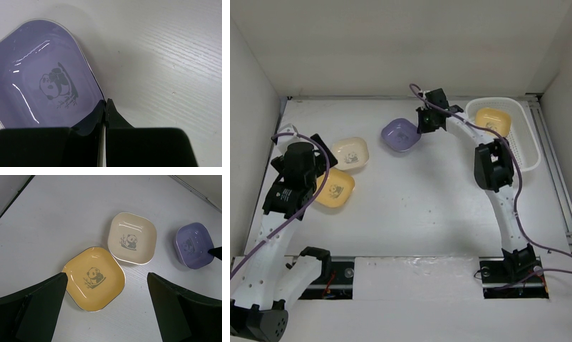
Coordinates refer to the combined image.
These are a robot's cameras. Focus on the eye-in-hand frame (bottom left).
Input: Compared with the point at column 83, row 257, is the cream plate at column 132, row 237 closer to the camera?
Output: No
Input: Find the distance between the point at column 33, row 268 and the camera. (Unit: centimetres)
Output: 33.3
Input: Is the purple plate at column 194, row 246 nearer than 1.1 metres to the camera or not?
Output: Yes
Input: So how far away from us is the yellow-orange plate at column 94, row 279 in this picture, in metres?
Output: 0.359
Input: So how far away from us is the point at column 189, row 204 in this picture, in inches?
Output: 19.6
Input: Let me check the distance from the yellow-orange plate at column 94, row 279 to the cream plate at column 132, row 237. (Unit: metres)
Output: 0.170
